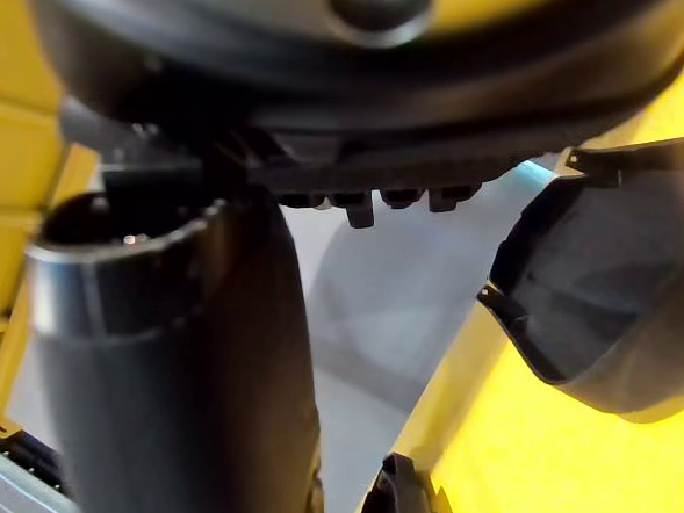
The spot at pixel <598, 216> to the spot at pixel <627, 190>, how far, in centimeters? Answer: 2.5
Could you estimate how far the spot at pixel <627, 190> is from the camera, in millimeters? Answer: 198
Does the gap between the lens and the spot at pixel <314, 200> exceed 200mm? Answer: no
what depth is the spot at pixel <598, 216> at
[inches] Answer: 8.6
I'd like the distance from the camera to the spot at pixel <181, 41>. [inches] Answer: 1.7
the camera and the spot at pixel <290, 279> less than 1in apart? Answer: no
